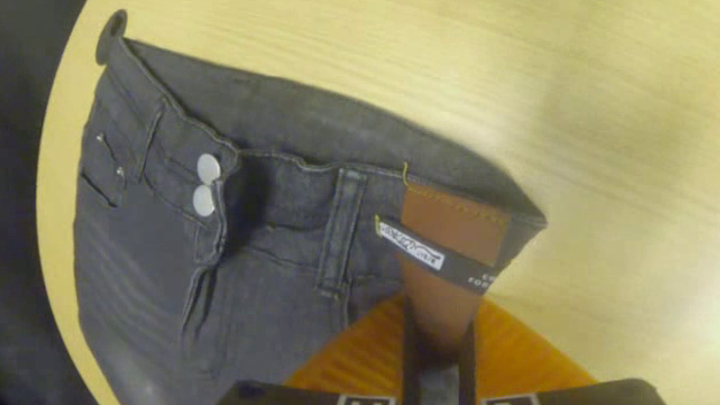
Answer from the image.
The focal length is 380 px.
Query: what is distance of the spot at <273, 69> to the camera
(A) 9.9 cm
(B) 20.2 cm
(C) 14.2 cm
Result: (B) 20.2 cm
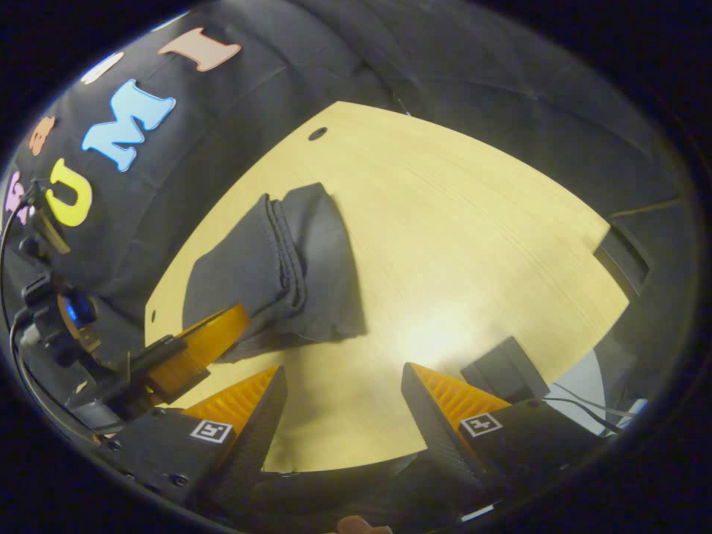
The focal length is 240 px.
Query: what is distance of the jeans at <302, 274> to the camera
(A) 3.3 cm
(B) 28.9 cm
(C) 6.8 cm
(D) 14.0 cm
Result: (B) 28.9 cm
